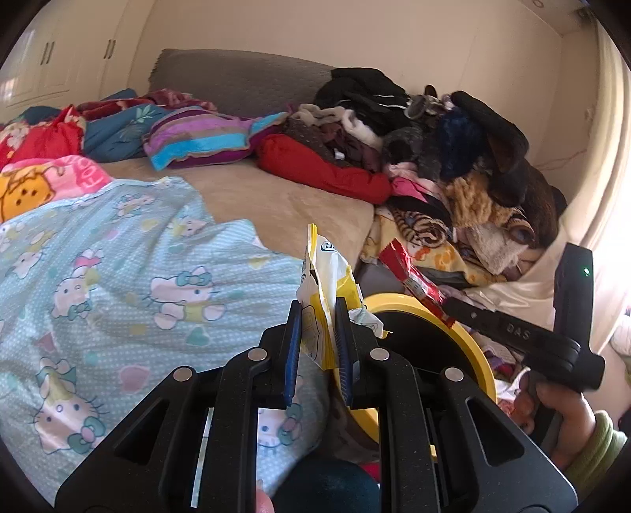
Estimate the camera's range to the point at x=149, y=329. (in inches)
About 8 inches
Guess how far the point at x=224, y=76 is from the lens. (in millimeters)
About 1279 millimeters
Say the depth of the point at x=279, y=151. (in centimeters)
About 77 centimeters
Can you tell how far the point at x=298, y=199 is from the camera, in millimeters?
About 687 millimeters
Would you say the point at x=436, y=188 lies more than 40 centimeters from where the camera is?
Yes
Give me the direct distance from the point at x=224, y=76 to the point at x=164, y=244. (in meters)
About 1.60 meters
